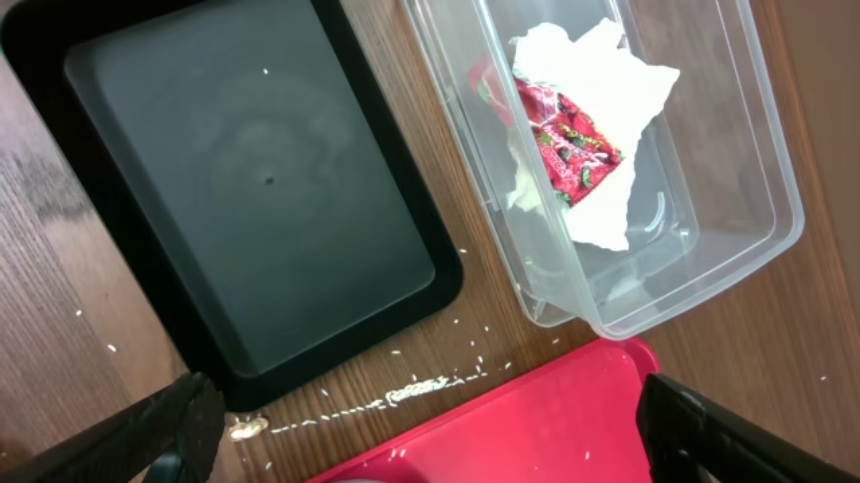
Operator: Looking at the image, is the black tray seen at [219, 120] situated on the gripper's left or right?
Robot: Easy: left.
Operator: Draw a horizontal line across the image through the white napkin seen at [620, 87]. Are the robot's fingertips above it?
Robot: No.
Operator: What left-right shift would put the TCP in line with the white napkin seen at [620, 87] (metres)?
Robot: Just about 0.148 metres to the right.
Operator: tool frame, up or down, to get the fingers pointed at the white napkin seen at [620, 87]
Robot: Move up.
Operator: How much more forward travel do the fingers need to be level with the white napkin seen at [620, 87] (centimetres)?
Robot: 28.7 centimetres in the pointing direction.
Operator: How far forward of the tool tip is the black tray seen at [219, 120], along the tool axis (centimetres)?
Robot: I'd say 23.6 centimetres.
